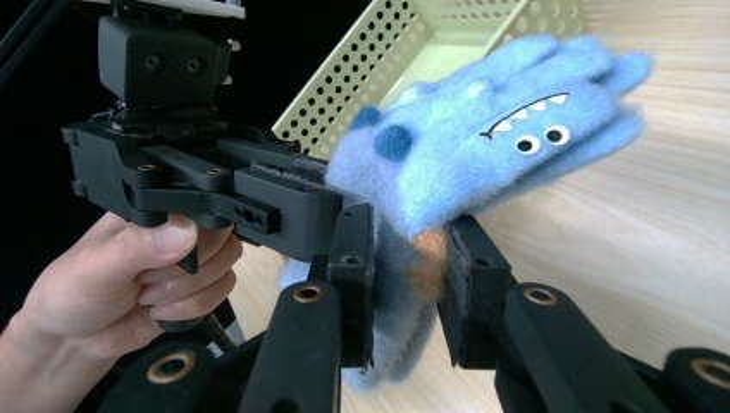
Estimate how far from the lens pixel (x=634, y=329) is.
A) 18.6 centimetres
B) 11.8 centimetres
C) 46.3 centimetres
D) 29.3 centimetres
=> A
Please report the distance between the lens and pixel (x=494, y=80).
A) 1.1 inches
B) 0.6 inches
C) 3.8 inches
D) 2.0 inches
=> C
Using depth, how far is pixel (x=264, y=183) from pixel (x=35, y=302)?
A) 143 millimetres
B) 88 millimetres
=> A
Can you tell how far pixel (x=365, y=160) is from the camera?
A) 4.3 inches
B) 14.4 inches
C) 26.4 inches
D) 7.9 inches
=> A
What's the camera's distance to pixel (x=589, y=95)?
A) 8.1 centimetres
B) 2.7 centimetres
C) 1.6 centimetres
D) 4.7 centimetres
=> A
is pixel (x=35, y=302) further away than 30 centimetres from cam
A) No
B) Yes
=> A
